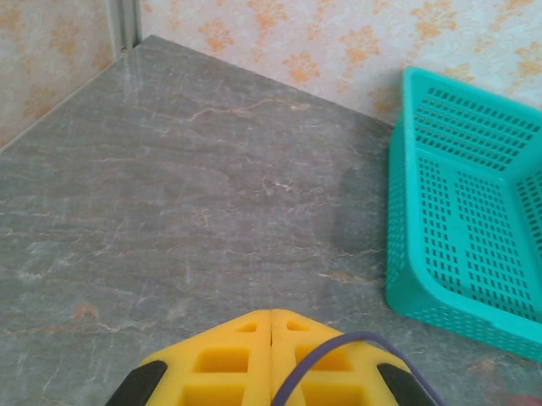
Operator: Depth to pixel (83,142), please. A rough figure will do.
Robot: 38 cm.
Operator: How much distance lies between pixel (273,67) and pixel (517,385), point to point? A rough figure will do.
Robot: 50 cm.
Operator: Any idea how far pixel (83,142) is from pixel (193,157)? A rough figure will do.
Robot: 12 cm.
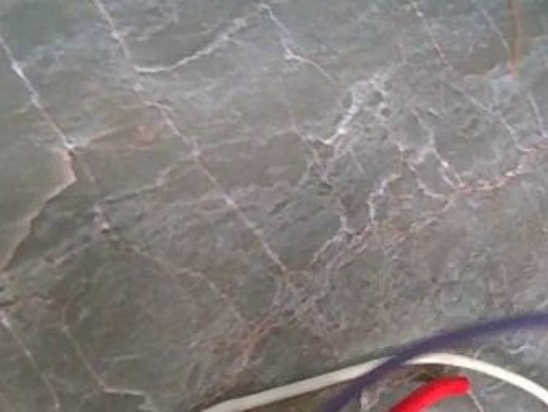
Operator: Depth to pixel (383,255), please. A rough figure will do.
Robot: 10 cm.
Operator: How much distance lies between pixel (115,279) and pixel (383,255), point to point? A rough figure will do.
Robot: 4 cm.
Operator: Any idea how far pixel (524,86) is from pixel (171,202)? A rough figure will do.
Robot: 7 cm.
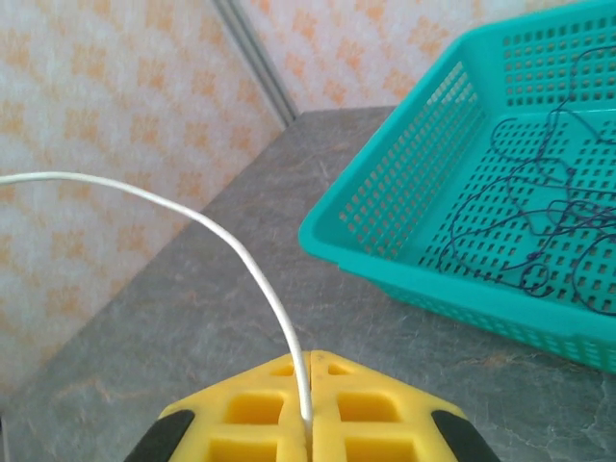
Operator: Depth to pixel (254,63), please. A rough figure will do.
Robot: 73 cm.
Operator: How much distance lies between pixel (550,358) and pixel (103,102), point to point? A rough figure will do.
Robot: 65 cm.
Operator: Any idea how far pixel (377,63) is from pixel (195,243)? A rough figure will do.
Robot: 40 cm.
